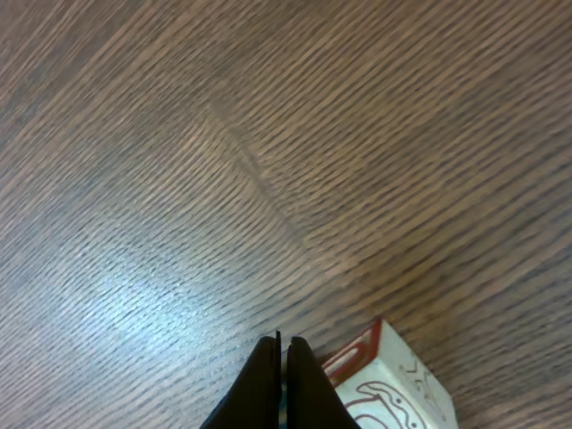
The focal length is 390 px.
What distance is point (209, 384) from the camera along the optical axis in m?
0.138

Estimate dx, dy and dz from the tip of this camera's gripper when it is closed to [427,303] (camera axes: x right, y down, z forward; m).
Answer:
(0.043, -0.008, 0.021)

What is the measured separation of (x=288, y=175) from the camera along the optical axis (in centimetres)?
12.5

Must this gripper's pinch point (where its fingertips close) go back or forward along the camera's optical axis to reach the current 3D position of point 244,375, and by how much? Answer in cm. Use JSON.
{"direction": "back", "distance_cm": 2.3}

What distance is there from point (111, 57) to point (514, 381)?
170 millimetres

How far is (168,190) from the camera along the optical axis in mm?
138

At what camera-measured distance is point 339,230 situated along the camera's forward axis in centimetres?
12.2

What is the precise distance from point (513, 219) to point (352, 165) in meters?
0.048

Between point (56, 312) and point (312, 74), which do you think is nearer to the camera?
point (312, 74)

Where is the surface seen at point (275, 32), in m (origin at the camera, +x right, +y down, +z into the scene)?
(-0.003, -0.058, 0.123)

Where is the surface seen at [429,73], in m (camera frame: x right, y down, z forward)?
(0.042, -0.041, 0.111)

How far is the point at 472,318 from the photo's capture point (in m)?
0.113

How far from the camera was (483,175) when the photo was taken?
4.30 inches

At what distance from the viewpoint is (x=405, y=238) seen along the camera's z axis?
0.116 meters

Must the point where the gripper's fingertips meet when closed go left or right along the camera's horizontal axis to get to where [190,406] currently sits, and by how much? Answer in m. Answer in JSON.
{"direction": "left", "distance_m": 0.034}

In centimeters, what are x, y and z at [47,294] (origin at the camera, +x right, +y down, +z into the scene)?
(-9.8, 3.3, 15.6)

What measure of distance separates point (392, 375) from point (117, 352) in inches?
4.23

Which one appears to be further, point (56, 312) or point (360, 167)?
point (56, 312)

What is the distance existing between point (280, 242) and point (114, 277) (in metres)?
0.068

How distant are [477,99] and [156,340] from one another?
5.25 inches

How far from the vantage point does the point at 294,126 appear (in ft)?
0.404

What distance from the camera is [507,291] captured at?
4.32 inches

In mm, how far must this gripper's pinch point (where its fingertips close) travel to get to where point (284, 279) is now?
35

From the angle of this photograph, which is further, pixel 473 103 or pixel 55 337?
pixel 55 337

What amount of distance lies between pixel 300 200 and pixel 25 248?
11.9 centimetres
